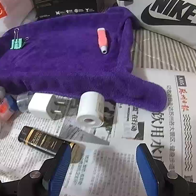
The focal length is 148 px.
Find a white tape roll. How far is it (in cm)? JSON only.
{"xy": [89, 111], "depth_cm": 15.0}
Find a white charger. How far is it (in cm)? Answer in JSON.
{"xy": [43, 105], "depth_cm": 16.4}
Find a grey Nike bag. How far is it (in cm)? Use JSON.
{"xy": [191, 10], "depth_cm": 18.3}
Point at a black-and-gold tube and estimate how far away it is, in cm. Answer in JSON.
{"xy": [45, 141], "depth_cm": 15.4}
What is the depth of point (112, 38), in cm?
26.1
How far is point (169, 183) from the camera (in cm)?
6.9
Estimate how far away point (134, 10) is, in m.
0.259
